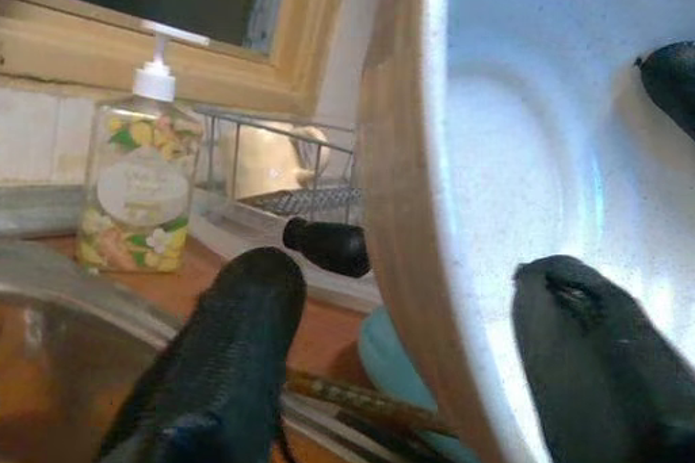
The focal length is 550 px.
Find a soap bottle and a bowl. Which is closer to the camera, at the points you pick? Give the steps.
Soap bottle: pixel (134, 196), depth ~ 39.6 cm
Bowl: pixel (566, 205), depth ~ 17.1 cm
Compare the depths: 17.1 < 39.6
Answer: bowl
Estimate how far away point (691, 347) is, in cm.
17.1
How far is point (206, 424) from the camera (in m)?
0.060
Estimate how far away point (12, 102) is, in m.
0.425
